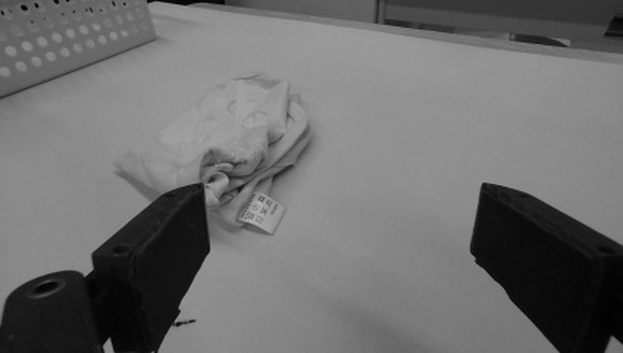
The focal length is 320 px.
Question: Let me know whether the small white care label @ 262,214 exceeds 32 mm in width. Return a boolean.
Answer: False

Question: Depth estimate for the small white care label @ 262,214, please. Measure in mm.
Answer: 183 mm.

